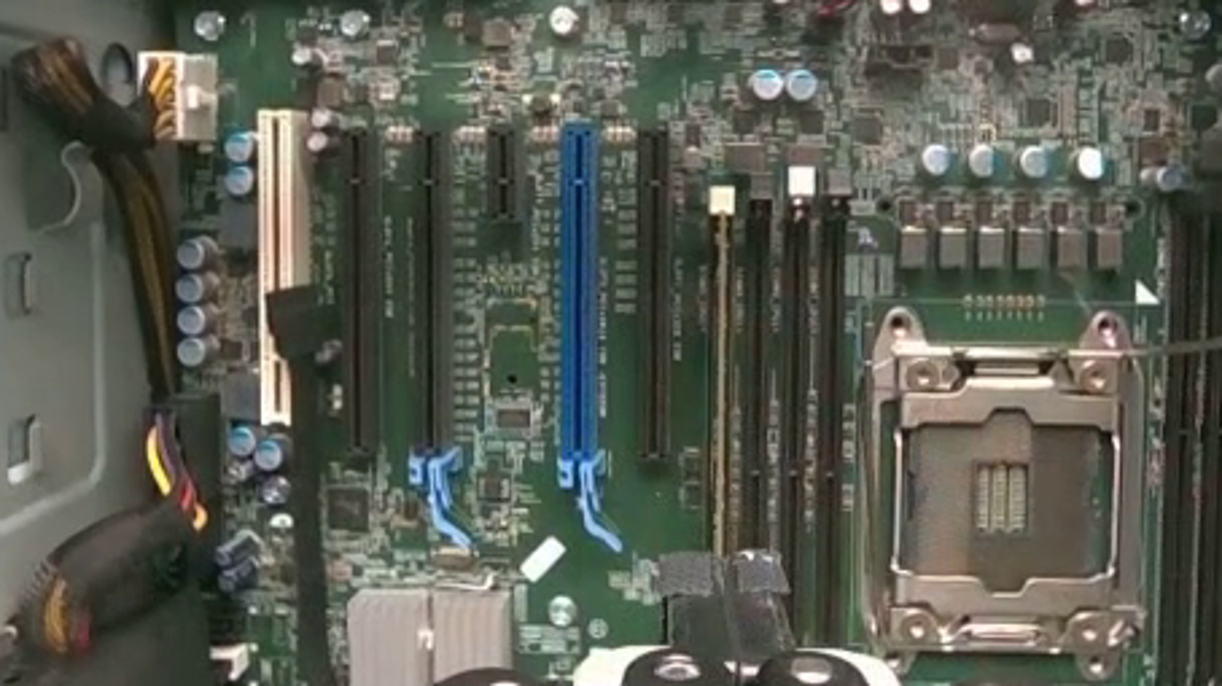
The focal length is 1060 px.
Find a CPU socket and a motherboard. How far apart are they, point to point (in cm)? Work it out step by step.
CPU socket: pixel (1010, 552), depth ≈ 29.0 cm
Motherboard: pixel (884, 302), depth ≈ 29.2 cm
Gap in the image plane ≈ 7.7 cm
Depth gap = 29.2 - 29.0 = 0.2 cm
Straight-line distance = √(gap in the image plane² + depth gap²) = √(7.7² + 0.2²) = 7.7 cm
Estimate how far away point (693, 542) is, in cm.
29.7
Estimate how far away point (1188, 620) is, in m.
0.290
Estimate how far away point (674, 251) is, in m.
0.294
